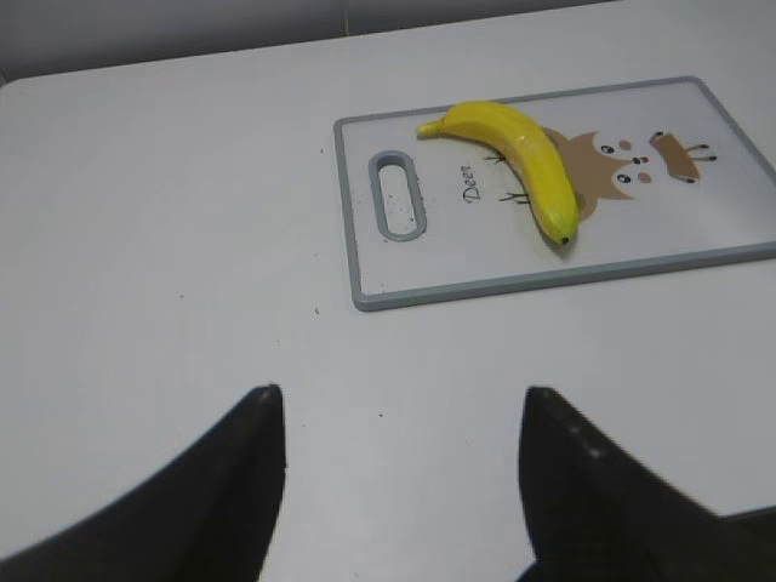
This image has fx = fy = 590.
* **L/R of the board seen at (365, 193) w.r.t. gripper:** Left.
* **end effector advance needed to reach the board seen at (365, 193):** 40.6 cm.
